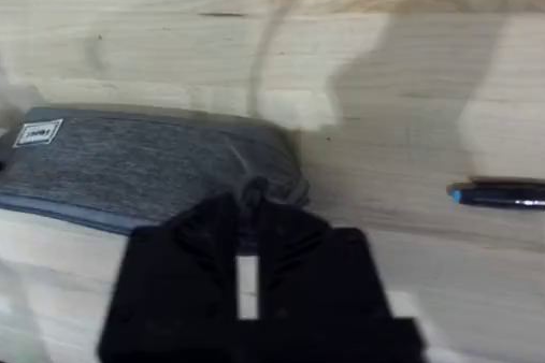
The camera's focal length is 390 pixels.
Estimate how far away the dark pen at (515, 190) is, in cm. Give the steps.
Physical size ~ 1.8 cm
Edge pixels: (515, 209), (516, 179)
Size in the image = sqrt((516 - 515)**2 + (209 - 179)**2) = 30 px
Depth = focal length * physical size / size in the image = 390 * 1.8 / 30 = 23.4 cm
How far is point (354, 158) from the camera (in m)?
0.254
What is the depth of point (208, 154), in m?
0.234
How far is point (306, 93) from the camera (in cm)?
24.8
